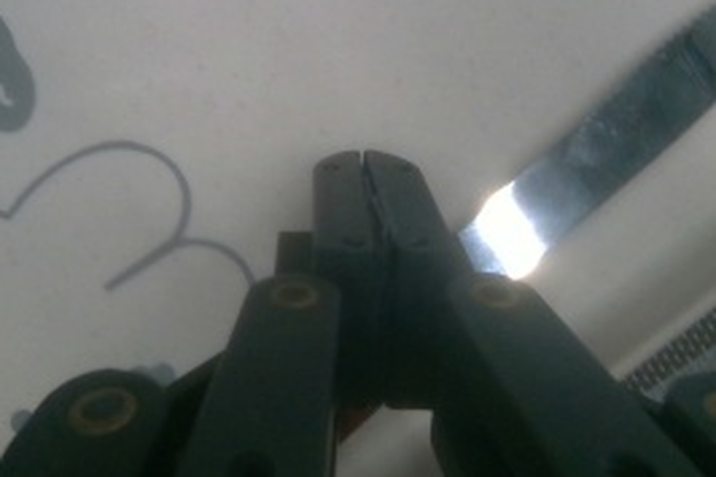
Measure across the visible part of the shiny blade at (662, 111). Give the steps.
True size ≈ 1.5 cm
Opposite edges: (632, 77), (680, 130)
Size in the image = sqrt((680 - 632)^2 + (130 - 77)^2) = 72 px
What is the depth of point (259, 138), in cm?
11.6
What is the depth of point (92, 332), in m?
0.112
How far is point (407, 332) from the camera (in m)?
0.077
